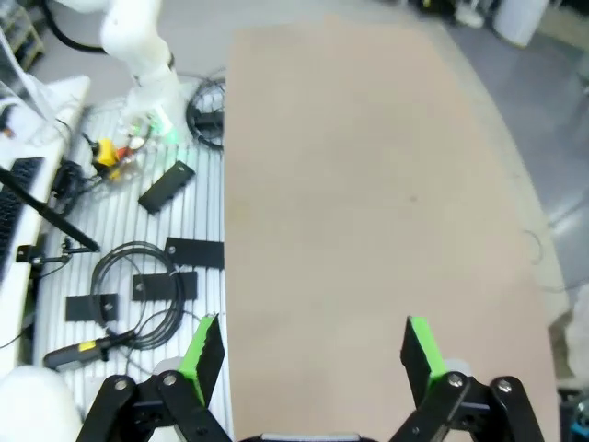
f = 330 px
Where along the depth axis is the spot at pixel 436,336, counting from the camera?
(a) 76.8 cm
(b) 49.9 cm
b
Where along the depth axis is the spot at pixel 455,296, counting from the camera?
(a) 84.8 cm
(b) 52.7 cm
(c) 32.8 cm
b
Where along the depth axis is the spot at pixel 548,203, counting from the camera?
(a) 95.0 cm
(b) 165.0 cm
b
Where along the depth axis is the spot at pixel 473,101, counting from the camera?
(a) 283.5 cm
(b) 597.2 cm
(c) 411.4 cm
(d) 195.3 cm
d
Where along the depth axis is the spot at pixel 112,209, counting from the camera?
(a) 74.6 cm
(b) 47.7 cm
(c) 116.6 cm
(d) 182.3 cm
a
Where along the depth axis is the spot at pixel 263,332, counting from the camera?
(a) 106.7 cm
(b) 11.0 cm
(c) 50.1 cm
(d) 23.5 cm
c
